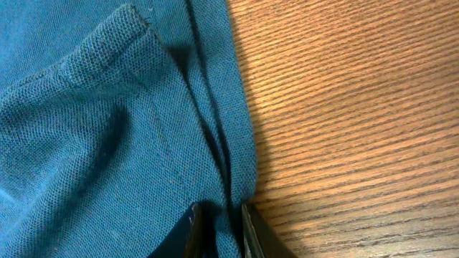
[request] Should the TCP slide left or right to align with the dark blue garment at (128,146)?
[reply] Left
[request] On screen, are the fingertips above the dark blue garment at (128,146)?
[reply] No
